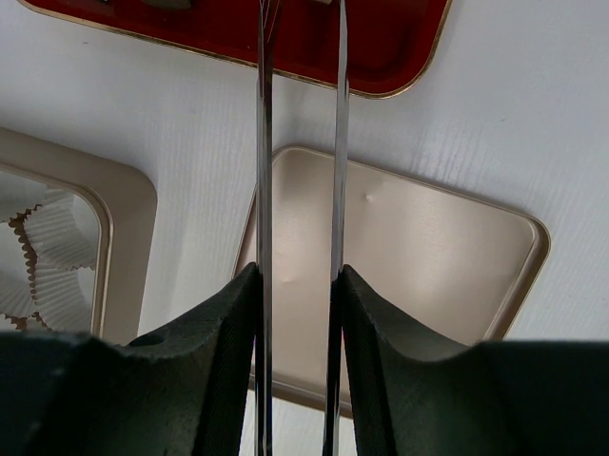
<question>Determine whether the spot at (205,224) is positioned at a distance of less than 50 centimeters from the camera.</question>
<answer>yes</answer>
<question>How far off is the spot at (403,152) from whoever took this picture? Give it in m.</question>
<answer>Roughly 0.224 meters from the viewpoint.</answer>
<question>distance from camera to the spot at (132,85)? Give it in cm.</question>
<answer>Around 22.4 centimeters.</answer>
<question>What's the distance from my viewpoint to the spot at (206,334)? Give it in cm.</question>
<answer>The spot at (206,334) sits about 8.1 centimeters away.</answer>
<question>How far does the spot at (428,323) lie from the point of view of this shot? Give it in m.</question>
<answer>About 0.259 meters.</answer>
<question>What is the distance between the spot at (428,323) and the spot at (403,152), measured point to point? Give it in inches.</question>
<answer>The distance is about 4.8 inches.</answer>
